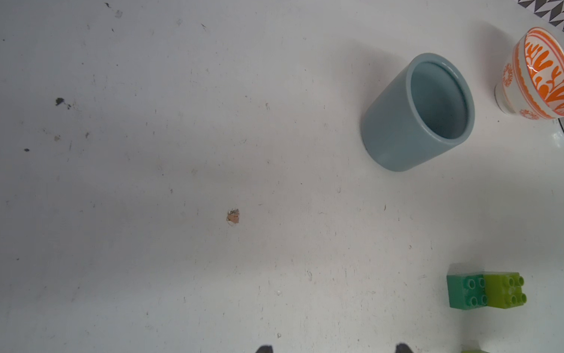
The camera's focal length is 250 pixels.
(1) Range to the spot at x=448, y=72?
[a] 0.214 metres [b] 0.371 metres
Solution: [a]
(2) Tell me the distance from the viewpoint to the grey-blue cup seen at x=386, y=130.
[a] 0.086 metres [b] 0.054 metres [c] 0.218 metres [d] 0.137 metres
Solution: [c]
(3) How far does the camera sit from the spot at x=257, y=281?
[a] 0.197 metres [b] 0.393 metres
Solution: [a]
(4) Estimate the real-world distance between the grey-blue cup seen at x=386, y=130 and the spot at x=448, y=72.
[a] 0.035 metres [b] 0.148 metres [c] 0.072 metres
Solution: [c]
